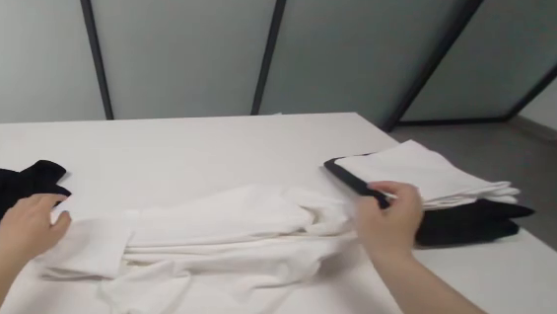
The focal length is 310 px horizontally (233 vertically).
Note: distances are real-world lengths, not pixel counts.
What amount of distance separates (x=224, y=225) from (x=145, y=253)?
0.142 m

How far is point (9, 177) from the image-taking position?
51.4 centimetres

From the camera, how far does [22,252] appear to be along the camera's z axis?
27.6 centimetres

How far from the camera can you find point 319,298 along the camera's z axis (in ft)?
1.432

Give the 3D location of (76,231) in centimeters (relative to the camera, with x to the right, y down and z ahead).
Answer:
(-31.6, 15.7, 41.1)

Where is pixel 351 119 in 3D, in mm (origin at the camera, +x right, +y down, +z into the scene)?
(190, -139, 1088)

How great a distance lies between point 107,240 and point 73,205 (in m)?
0.150

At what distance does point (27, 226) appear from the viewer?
0.299 meters

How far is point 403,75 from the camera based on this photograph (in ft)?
8.191

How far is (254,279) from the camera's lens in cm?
41.4

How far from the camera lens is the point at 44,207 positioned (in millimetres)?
336

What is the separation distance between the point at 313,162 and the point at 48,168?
605mm

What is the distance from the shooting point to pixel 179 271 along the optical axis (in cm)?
38.8

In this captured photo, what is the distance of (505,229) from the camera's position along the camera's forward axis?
0.651 meters

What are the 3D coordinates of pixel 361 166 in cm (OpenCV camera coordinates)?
(14.9, 3.0, 71.9)
